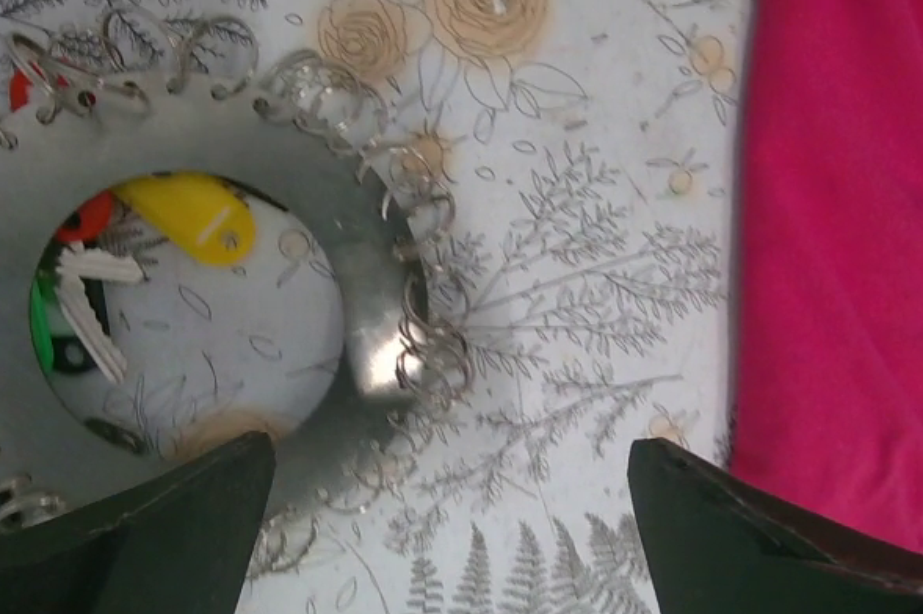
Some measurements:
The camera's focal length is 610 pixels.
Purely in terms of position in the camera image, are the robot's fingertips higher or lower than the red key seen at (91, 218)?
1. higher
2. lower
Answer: 2. lower
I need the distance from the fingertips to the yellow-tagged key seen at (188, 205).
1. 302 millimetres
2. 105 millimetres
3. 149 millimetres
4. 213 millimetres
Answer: 2. 105 millimetres
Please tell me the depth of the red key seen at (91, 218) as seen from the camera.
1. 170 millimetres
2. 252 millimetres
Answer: 1. 170 millimetres
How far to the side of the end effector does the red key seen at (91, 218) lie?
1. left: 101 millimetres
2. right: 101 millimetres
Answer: 1. left: 101 millimetres
